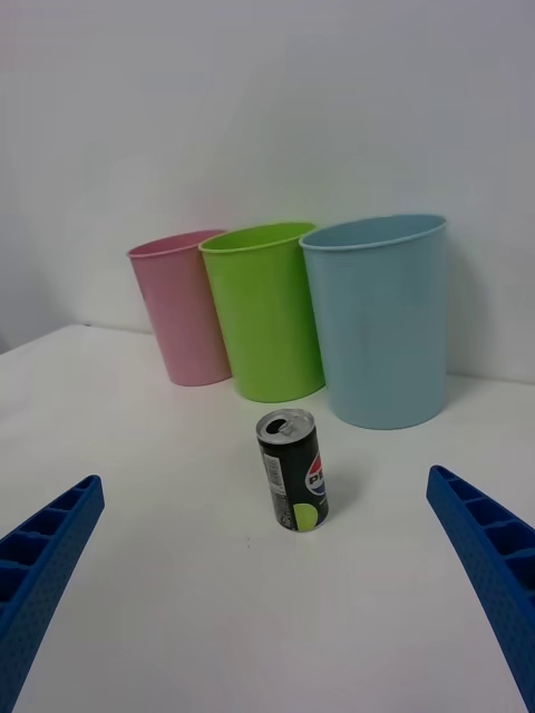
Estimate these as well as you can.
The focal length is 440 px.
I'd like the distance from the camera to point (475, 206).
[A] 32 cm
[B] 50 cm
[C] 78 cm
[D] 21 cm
[B] 50 cm
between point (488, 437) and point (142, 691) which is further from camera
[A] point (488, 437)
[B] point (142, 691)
[A] point (488, 437)
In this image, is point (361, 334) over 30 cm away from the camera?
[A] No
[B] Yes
[B] Yes
